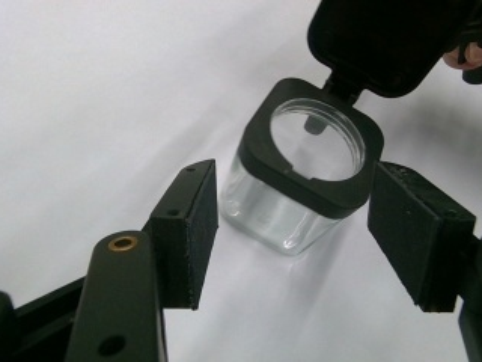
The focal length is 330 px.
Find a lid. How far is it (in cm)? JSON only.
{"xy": [380, 41], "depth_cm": 18.3}
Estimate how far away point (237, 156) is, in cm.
17.7
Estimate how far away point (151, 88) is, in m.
0.27
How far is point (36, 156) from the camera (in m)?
0.21
